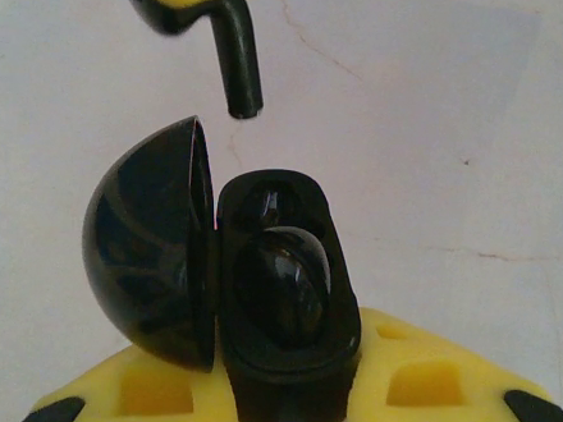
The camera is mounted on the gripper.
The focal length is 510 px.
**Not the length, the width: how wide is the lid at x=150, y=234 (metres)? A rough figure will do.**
0.02 m wide.

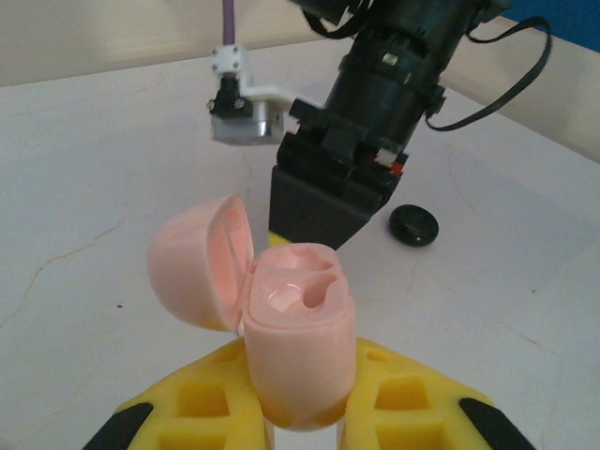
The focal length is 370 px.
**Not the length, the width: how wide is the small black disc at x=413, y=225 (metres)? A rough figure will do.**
0.05 m wide.

